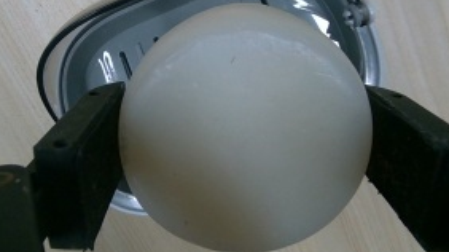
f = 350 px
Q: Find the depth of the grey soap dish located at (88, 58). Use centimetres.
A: The grey soap dish located at (88, 58) sits about 14.9 centimetres away.
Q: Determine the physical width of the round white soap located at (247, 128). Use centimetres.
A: Best guess: 6.1 centimetres.
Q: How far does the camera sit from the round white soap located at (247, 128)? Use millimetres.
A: Somewhere near 79 millimetres.
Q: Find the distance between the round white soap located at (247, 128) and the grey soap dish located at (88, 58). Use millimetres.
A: Just about 95 millimetres.
